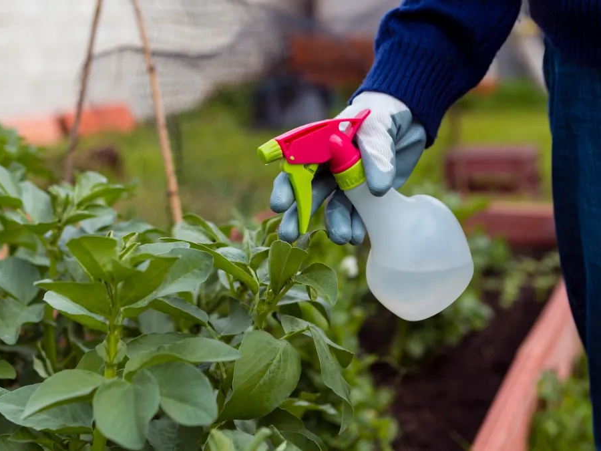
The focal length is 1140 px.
Work out how far the translucent bottle located at 390,220 is from the camera's viewpoint. I need it in m. 1.054 m
Depth estimate for pixel 218,303, please. I need it in m. 1.059 m
Straight-line distance, the gardening glove located at 380,167 to the ribbed cuff located at 419,81 in m? 0.141 m
How far into the scene is the ribbed cuff, counting from the camera in m? 1.100 m
Compute the depth of the gardening glove in camera coordinates. I need it in m. 1.001 m
What is the distance between the camera and the spray nozzle in m? 0.990 m
What's the distance to pixel 348,174 from the camera position in m? 1.011 m
What distance is pixel 371,144 from the camera at in m? 1.018 m
